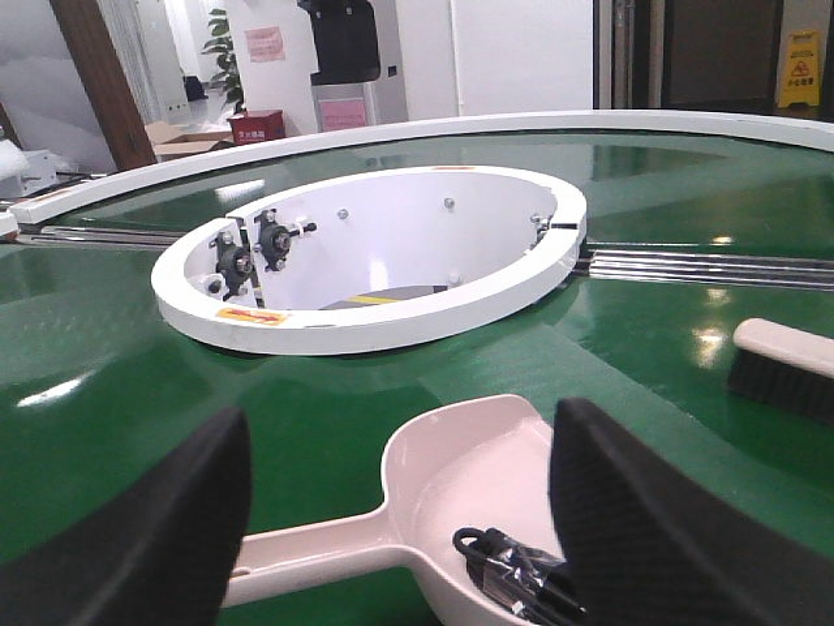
In the plane normal to the approach direction, the tool must move to align with the handle by 5 cm to the left and 17 cm down.
The photo places the handle at a depth of 32 cm.
